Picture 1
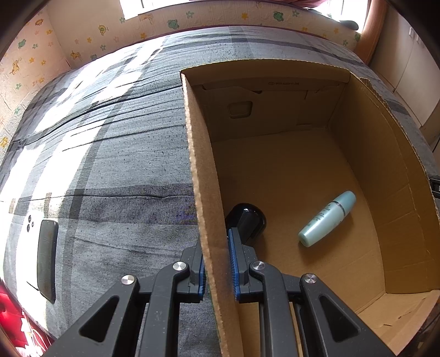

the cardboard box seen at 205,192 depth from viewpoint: 9 centimetres
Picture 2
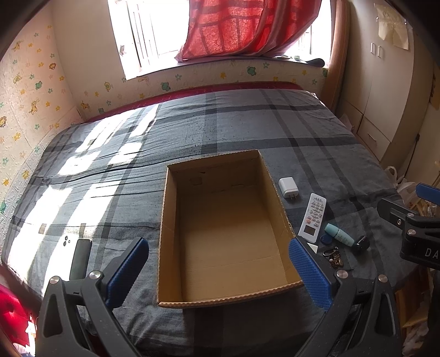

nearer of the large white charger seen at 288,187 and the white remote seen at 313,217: The white remote
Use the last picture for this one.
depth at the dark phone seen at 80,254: 35 centimetres
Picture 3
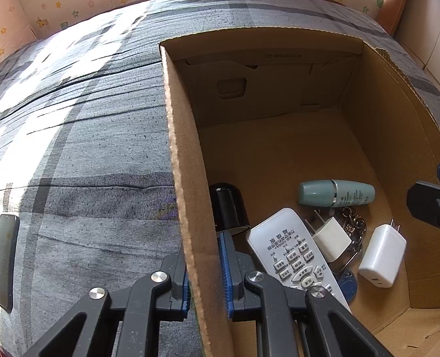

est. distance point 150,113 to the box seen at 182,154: 20 centimetres
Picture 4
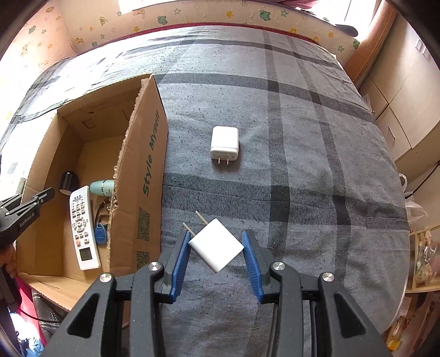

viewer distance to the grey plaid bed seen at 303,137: 28 centimetres
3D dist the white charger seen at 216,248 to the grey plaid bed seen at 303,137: 27 centimetres
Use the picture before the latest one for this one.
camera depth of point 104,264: 16 centimetres
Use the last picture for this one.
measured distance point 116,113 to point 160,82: 18 centimetres
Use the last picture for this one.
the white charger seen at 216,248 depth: 11 centimetres
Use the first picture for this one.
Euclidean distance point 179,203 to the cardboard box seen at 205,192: 12 centimetres
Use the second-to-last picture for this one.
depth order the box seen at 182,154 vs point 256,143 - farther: Point 256,143
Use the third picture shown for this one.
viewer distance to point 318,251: 15 centimetres
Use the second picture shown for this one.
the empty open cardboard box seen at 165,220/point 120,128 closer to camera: The empty open cardboard box seen at 165,220
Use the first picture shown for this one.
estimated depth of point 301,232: 15 centimetres
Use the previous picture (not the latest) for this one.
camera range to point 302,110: 24 centimetres
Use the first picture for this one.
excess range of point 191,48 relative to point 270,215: 24 centimetres
